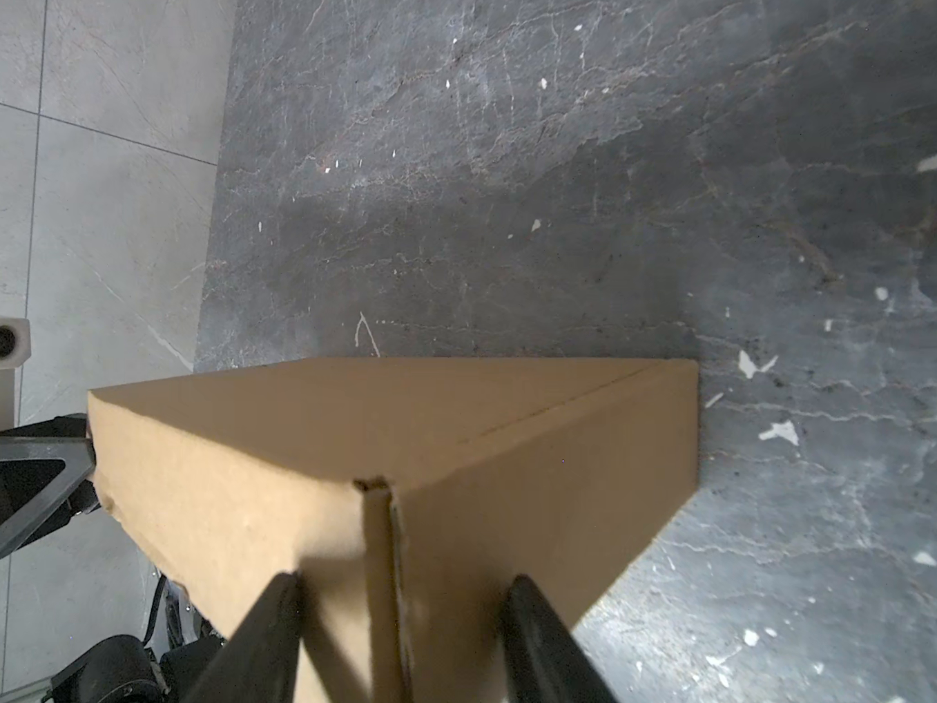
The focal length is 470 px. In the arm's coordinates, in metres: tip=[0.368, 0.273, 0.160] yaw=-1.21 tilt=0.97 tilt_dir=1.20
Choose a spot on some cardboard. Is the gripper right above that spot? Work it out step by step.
Cardboard: pixel (407, 478)
Where the gripper would land: (398, 596)
Error right in the image ≈ 0.015 m
Error up in the image ≈ 0.024 m
Image right, in the arm's axes = (cos(yaw), sin(yaw)) = (cos(-1.21), sin(-1.21)) = (0.353, -0.936)
Image up, in the arm's axes = (-sin(yaw), cos(yaw)) = (0.936, 0.353)
Move = error right * image right + error up * image up = 0.015 * (0.353, -0.936) + 0.024 * (0.936, 0.353) = (0.028, -0.006) m
New position = tip + move = (0.368, 0.273) + (0.028, -0.006) = (0.396, 0.267) m
Distance to move = sqrt(0.028^2 + (-0.006)^2) = 0.029 m
Lined up (within 0.02 m)? 0.029 >= 0.02, so no
